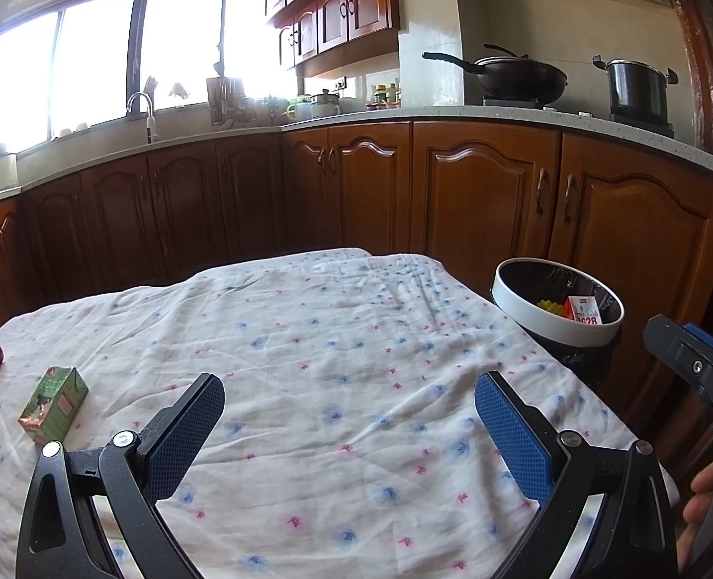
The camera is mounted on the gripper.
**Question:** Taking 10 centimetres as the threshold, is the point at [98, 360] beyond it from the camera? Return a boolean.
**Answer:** true

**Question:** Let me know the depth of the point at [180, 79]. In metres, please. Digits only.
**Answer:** 1.354

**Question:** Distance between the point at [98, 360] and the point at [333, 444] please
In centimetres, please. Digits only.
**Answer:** 28.3

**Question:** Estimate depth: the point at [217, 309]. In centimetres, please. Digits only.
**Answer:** 35.6

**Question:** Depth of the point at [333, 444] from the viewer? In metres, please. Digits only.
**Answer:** 0.195

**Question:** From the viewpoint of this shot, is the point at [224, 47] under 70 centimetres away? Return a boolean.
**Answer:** false

